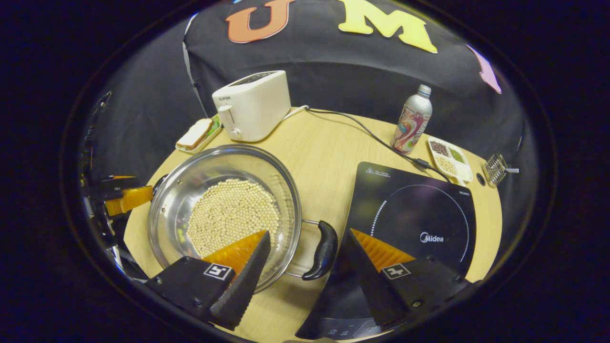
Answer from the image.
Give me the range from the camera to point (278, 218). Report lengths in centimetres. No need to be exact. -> Close to 22 centimetres.
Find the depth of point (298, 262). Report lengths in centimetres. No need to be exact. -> The camera is 19 centimetres from point (298, 262).
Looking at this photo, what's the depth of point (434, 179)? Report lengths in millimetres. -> The camera is 218 millimetres from point (434, 179).
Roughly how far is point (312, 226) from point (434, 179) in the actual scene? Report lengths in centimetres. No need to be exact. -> My estimate is 25 centimetres.
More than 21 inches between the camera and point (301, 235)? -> No.
